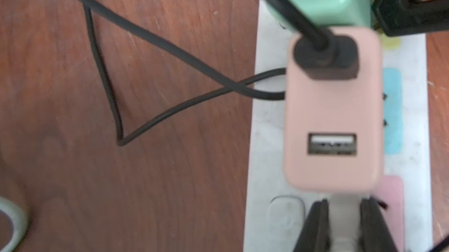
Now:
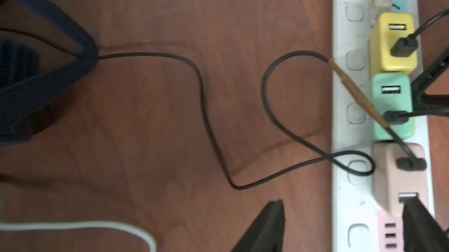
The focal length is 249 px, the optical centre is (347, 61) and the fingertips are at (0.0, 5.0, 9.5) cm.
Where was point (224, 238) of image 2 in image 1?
[113, 217]
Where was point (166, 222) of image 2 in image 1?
[41, 192]
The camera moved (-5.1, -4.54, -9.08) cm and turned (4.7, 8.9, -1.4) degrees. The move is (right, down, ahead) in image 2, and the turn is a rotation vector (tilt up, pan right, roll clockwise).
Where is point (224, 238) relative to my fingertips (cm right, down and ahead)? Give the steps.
Match in image 1: (113, 217)
Lens distortion: small
Without the rotation = (113, 217) rotated by (-4.7, -8.9, 1.4) degrees = (1, 274)
Parallax in x = 1 - 224 = -223 px
Pixels from centre = 1 - 347 = -346 px
Depth = (focal length * move right - pixels from centre * move ahead) / parallax = (249 * (-5.1) - (-346) * (-9.08)) / (-223) = (-1269.9 - 3141.68) / (-223) = -4411.58 / (-223) = 19.8 cm
Right of the camera ≈ -9.8 cm
Down from the camera ≈ 13.2 cm
From the fingertips = (right, down, depth) - fingertips = (-9.8, 13.2, 19.8) - (0.0, 5.0, 9.5) = (-9.8, 8.2, 10.3) cm
If I closed now, would that point be between the fingertips? no
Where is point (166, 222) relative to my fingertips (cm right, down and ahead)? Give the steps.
Match in image 1: (41, 192)
Lens distortion: small
Without the rotation = (41, 192) rotated by (-4.7, -8.9, 1.4) degrees = (-110, 248)
Parallax in x = -110 - 166 = -276 px
Pixels from centre = -110 - 347 = -457 px
Depth = (focal length * move right - pixels from centre * move ahead) / parallax = (249 * (-5.1) - (-457) * (-9.08)) / (-276) = (-1269.9 - 4149.56) / (-276) = -5419.46 / (-276) = 19.6 cm
Right of the camera ≈ -14.3 cm
Down from the camera ≈ 12.0 cm
From the fingertips = (right, down, depth) - fingertips = (-14.3, 12.0, 19.6) - (0.0, 5.0, 9.5) = (-14.3, 7.0, 10.1) cm
If I closed now, would that point be between the fingertips? no
